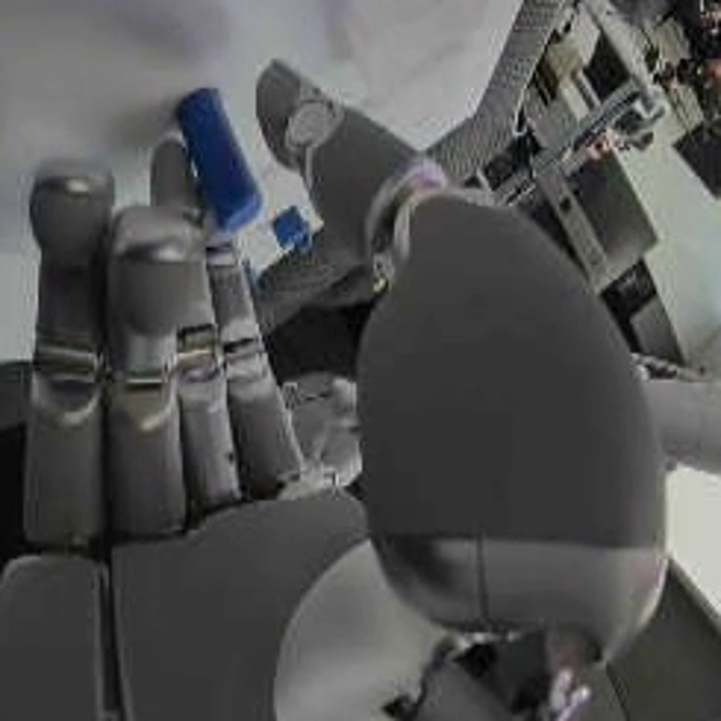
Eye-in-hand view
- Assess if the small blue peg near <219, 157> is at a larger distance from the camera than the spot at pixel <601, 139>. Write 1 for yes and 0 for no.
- 0
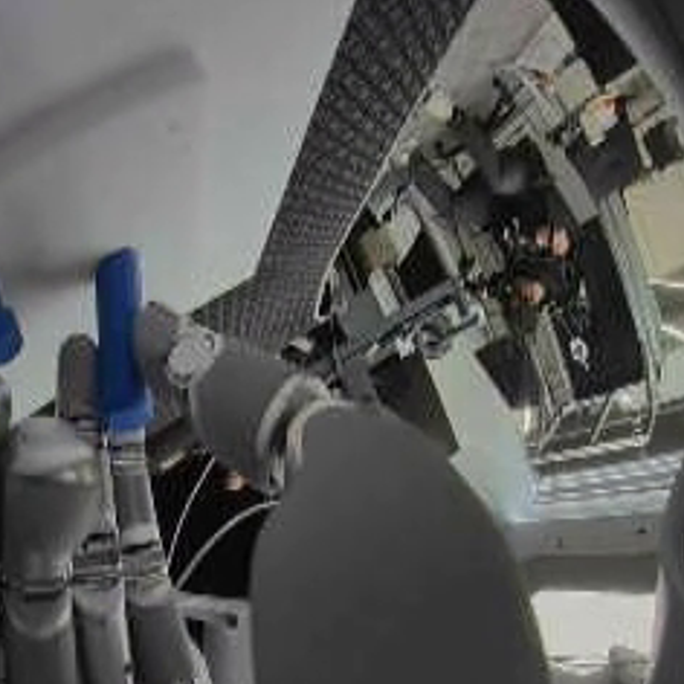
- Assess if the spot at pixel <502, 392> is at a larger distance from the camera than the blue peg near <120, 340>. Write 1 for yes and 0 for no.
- 1
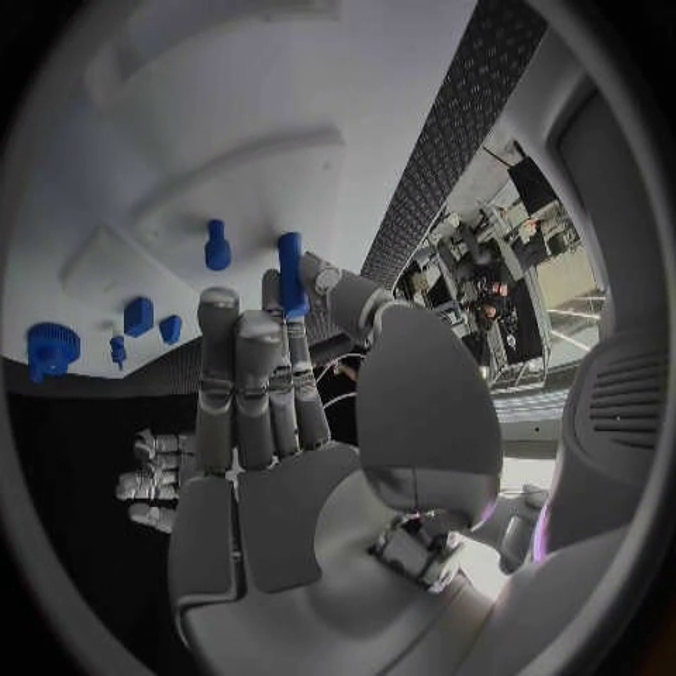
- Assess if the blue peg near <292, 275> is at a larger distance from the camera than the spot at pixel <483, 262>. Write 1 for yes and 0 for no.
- 0
